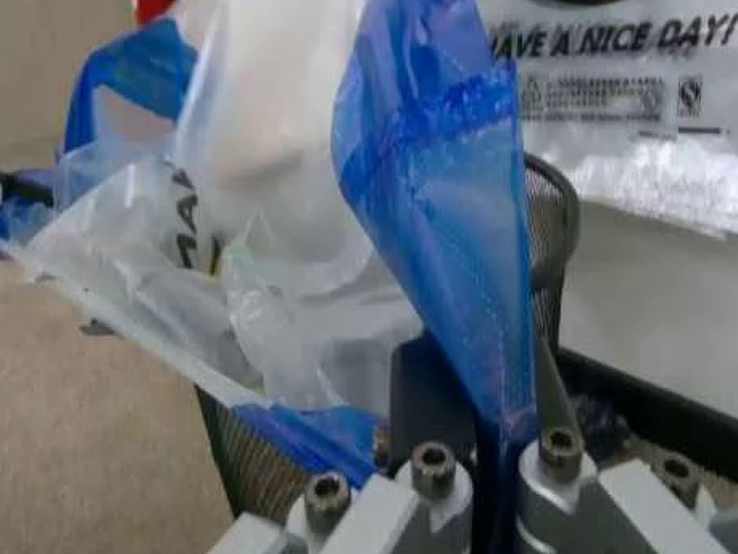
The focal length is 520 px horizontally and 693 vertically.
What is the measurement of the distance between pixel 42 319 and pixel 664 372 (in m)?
0.94

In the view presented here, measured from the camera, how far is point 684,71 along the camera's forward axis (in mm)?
382

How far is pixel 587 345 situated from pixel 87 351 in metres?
0.71

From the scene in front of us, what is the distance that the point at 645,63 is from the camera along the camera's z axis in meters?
0.40

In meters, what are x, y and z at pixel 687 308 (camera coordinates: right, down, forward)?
(0.293, 0.022, 0.459)

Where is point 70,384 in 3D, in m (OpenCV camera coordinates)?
(-0.416, 0.113, 0.747)

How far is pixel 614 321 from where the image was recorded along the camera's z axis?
51.7 centimetres

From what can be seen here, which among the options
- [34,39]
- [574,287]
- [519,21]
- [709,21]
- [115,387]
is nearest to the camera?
[709,21]

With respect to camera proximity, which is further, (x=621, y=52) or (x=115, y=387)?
(x=115, y=387)

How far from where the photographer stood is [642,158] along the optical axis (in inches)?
16.11

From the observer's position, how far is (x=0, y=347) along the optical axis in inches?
33.70

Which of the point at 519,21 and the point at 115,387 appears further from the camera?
the point at 115,387

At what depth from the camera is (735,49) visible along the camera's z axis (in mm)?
353

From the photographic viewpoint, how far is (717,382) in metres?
0.45

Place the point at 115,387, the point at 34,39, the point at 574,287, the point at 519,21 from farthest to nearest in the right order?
the point at 34,39 → the point at 115,387 → the point at 574,287 → the point at 519,21

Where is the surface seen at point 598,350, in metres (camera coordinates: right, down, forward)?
(0.246, 0.059, 0.539)

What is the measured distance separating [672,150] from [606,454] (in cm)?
23.5

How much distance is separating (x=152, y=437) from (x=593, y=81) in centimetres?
56.1

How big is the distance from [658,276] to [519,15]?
0.722ft

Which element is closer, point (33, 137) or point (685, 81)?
point (685, 81)

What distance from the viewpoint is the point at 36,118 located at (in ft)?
6.42

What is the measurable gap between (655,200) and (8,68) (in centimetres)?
213.4

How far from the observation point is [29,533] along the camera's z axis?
1.772 ft
